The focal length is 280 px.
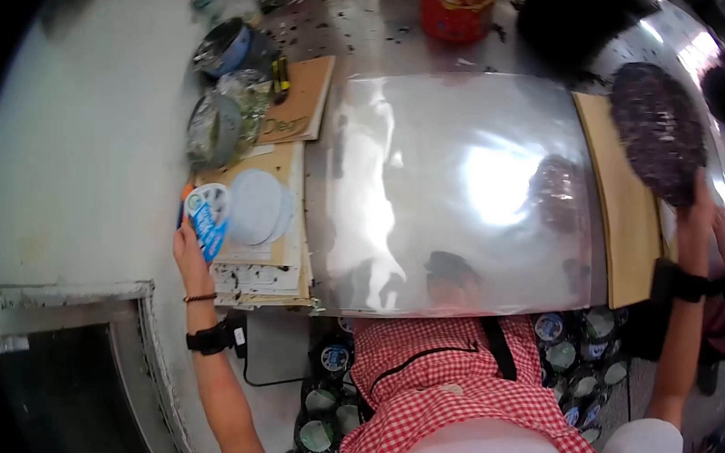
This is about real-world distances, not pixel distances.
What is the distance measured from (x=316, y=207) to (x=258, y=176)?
0.478 ft

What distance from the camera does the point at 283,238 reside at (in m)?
0.51

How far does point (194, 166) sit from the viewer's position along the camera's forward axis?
55.9 centimetres

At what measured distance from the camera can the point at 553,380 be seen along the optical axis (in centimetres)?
78.8

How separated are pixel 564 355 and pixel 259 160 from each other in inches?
50.49

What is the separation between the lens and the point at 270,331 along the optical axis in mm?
834

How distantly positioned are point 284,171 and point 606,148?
2.031 feet

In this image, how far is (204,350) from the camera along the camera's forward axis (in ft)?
1.03

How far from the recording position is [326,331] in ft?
3.68

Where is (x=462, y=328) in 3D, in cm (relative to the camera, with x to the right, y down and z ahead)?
(18.2, 19.0, 47.1)

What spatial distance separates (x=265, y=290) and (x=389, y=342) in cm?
26.0

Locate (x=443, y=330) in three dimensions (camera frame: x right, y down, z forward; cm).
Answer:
(14.9, 19.6, 48.3)

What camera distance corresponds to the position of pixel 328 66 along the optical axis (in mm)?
528

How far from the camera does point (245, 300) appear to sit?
529mm

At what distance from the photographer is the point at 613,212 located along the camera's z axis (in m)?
0.35

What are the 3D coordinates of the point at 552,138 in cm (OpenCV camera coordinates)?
(35.2, -17.7, 42.2)
